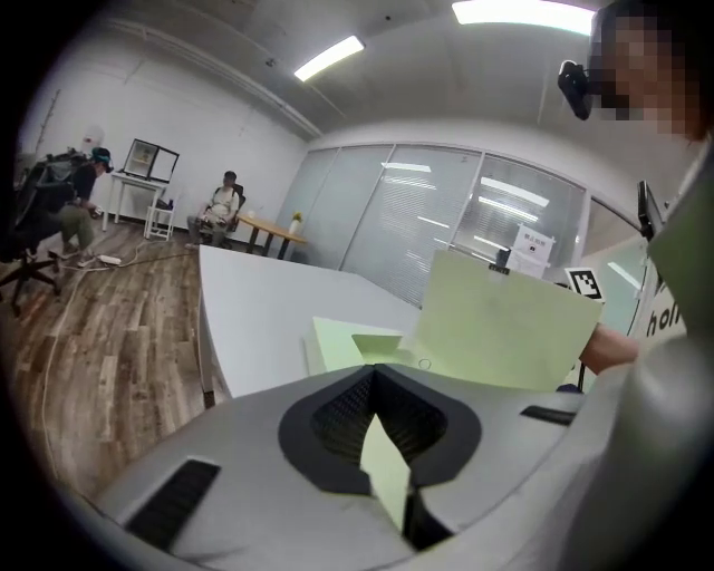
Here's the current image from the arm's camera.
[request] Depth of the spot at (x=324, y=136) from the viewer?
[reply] ~8.2 ft
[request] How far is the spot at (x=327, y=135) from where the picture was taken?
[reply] ~8.1 ft
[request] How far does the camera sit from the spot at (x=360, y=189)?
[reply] ~6.3 ft
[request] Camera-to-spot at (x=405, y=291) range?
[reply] ~5.0 ft
